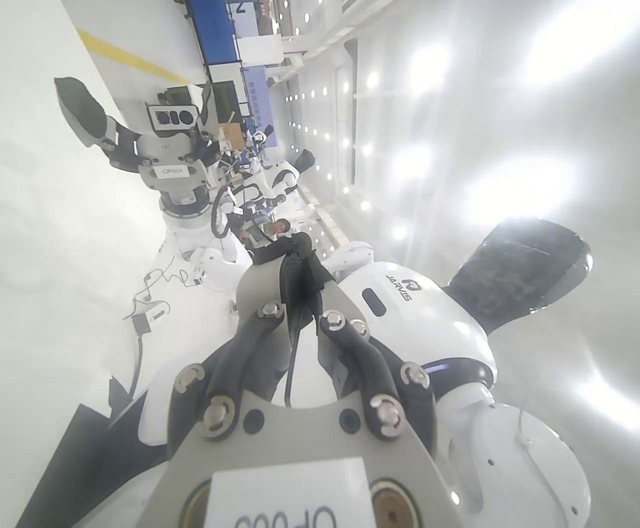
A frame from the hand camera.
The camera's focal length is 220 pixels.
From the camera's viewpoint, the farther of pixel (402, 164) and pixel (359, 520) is pixel (402, 164).
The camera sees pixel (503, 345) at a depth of 356.2 centimetres.
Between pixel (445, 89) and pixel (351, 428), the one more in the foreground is pixel (351, 428).
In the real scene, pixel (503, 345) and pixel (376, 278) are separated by 450.1 centimetres, point to point.
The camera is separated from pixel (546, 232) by 43.1 centimetres.
